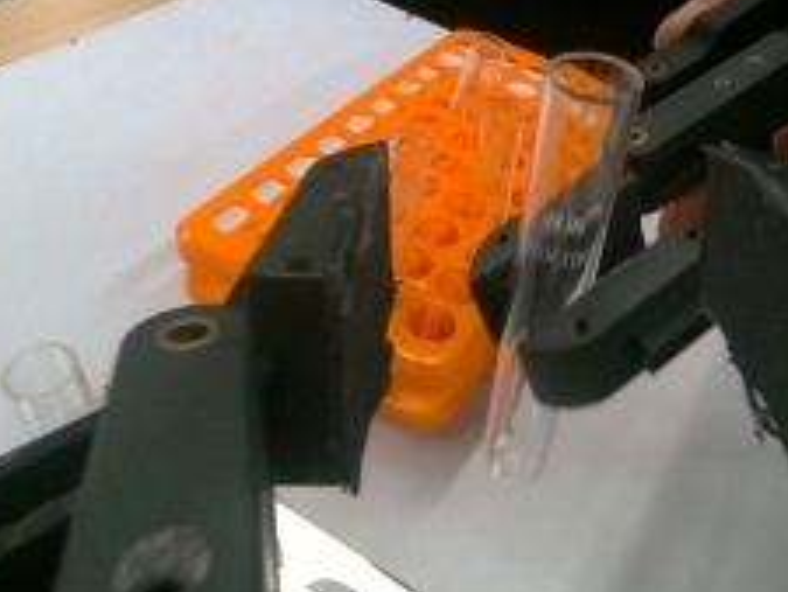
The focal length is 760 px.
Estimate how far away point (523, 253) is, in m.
0.131
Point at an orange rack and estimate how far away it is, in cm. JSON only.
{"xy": [439, 338], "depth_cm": 28.0}
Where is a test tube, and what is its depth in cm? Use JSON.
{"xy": [593, 82], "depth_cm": 11.9}
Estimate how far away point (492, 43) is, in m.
0.451
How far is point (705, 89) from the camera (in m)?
0.159
